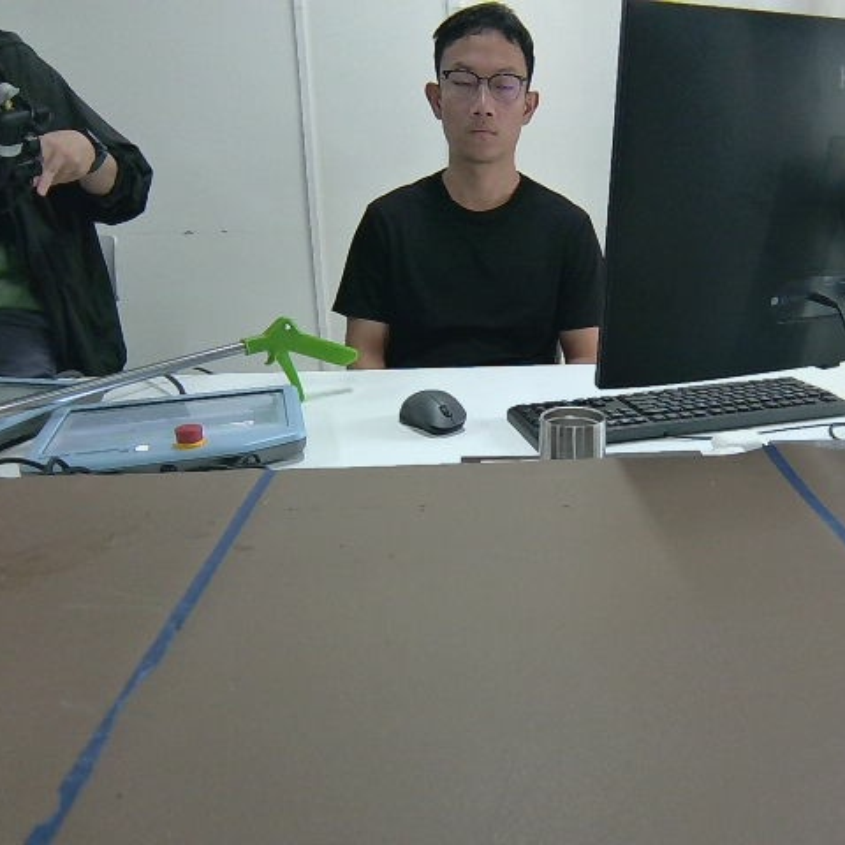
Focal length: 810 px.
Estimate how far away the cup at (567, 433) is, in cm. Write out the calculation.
Actual size ~ 5.6 cm
Endpoints: (539, 433), (604, 433)
Apparent size = 604 - 539 = 65 px
Depth = focal length * actual size / apparent size = 810 * 5.6 / 65 = 69.8 cm
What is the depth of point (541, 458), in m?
0.702
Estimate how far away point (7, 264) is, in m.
1.488
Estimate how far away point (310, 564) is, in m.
0.493
